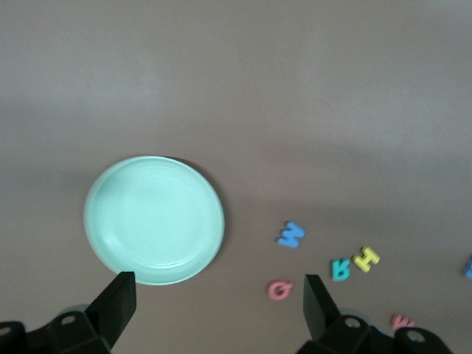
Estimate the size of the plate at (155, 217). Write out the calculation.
Actual size ≈ 20.1 cm
Edges: (84, 220), (223, 220)
Size in pixels = 223 − 84 = 139 px
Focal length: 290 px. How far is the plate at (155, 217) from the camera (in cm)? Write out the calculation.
Depth = focal length × actual size / size in pixels = 290 × 20.1 / 139 = 41.9 cm
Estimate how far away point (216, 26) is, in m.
0.39
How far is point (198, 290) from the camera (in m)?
0.47
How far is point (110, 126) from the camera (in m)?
0.41
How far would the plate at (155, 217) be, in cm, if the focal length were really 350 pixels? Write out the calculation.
Depth = focal length × actual size / size in pixels = 350 × 20.1 / 139 = 50.6 cm
